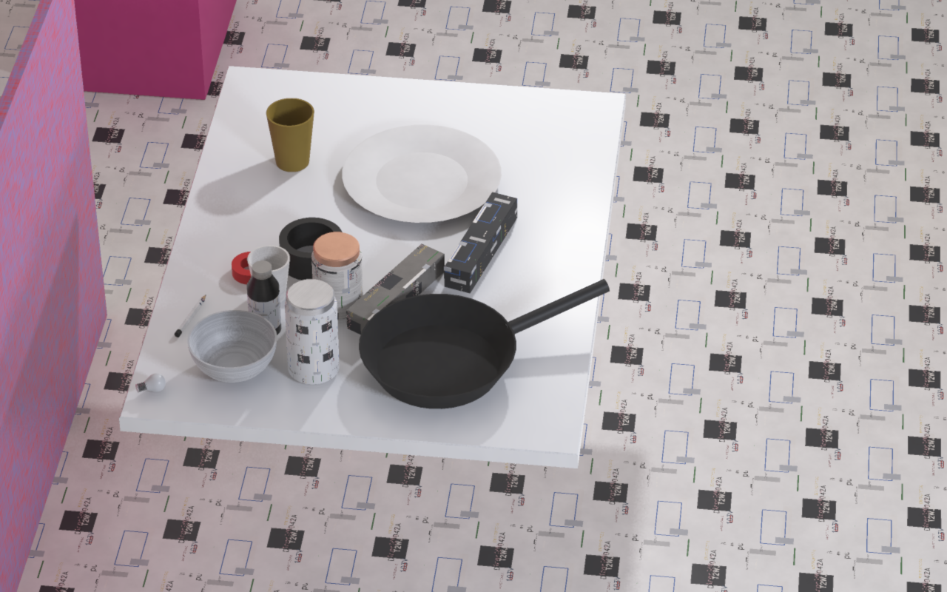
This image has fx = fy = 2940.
1. At what distance from the camera does the bowl seen at (x=232, y=345) appear?
4.52 metres
2. Figure out whether the jar seen at (x=339, y=268) or point (x=22, y=24) is nearer the camera.
the jar seen at (x=339, y=268)
3. If you stretched a string from the cup seen at (x=291, y=132) straight to the jar seen at (x=339, y=268), how long would it be?
0.38 metres
4. Is point (x=72, y=15) at less than 10 metres from the camera?
yep
5. So which is further, point (x=476, y=369) or point (x=124, y=174)?
point (x=124, y=174)
6. Given 2 metres, is the cup seen at (x=291, y=132) nearer the camera than that?
nope
